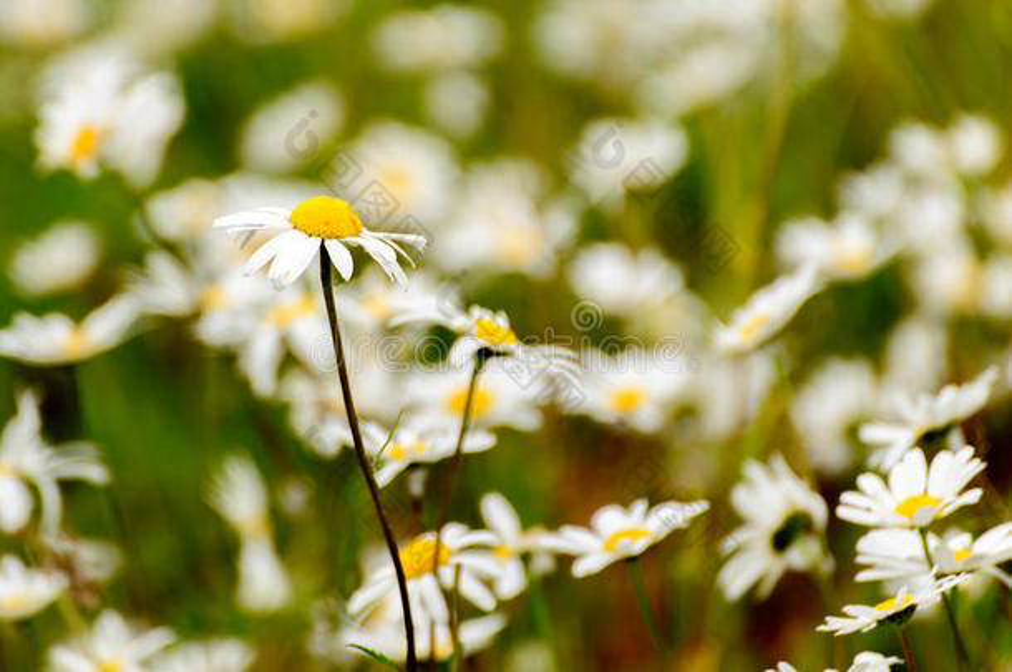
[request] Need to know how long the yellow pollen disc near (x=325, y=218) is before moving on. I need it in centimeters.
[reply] Approximately 1.0 cm.
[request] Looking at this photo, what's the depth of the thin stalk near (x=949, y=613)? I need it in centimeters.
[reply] Depth: 23.0 cm.
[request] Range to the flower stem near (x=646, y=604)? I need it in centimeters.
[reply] It's about 26.8 cm away.
